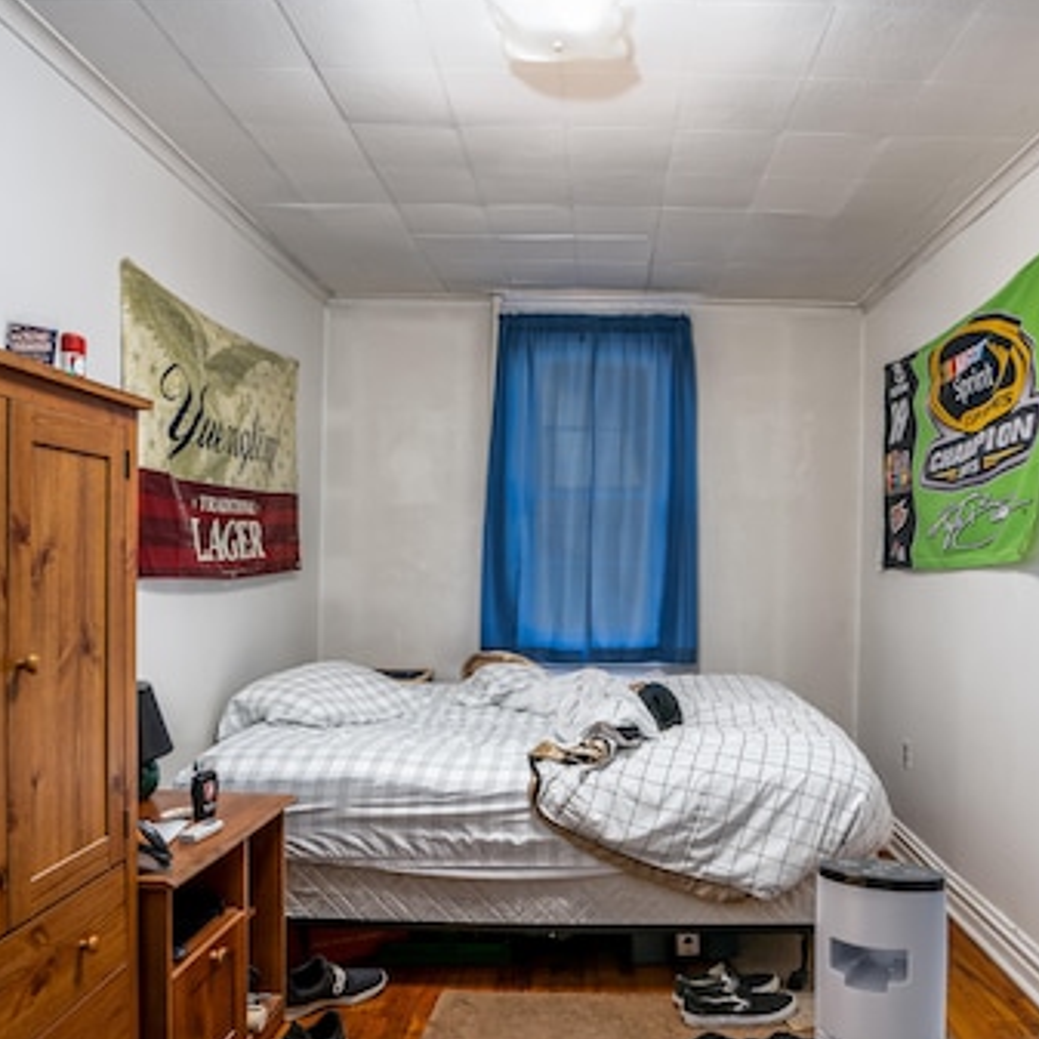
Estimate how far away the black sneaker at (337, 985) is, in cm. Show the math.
Edge pixels: (286, 994), (388, 974)
Actual span parallel to the image plane ≈ 30.3 cm
Span in the image = √((388 − 286)² + (994 − 974)²) = 104 px
Focal length ≈ 820 px
Distance = focal length × actual span / span in the image = 820 × 30.3 / 104 = 238.9 cm
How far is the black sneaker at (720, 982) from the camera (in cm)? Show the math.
Edge pixels: (673, 987), (780, 977)
Actual span parallel to the image plane ≈ 31.0 cm
Span in the image = √((780 − 673)² + (987 − 977)²) = 107 px
Distance = focal length × actual span / span in the image = 820 × 31.0 / 107 = 237.6 cm
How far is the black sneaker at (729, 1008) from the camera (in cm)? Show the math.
Edge pixels: (678, 1012), (797, 1008)
Actual span parallel to the image plane ≈ 33.0 cm
Span in the image = √((797 − 678)² + (1012 − 1008)²) = 119 px
Distance = focal length × actual span / span in the image = 820 × 33.0 / 119 = 227.4 cm
